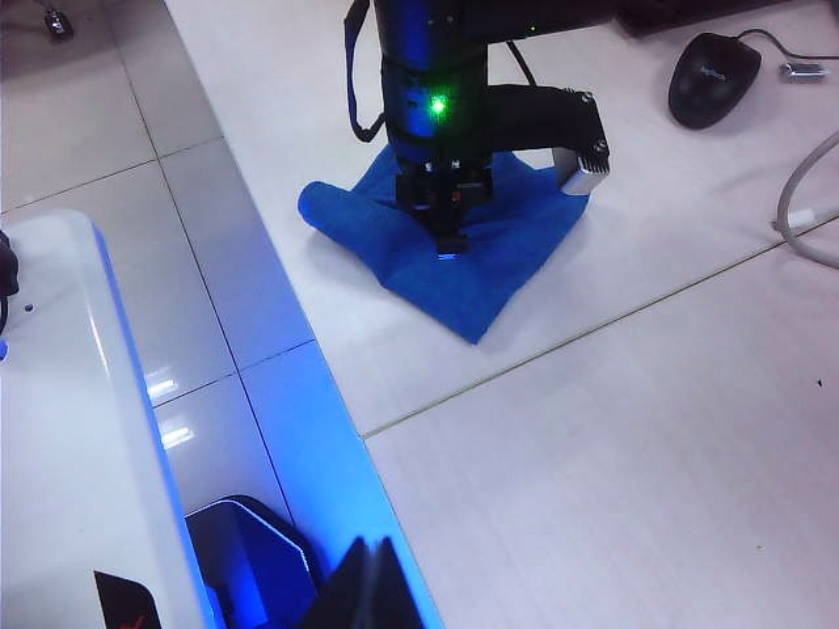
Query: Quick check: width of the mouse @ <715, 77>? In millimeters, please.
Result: Approximately 64 millimeters.
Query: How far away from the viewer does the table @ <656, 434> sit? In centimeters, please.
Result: Approximately 38.3 centimeters.
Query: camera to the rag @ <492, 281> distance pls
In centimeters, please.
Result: Approximately 42.1 centimeters.
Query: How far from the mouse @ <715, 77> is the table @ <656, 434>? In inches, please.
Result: Approximately 11.7 inches.
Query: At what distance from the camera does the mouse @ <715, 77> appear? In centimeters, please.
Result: Approximately 48.3 centimeters.
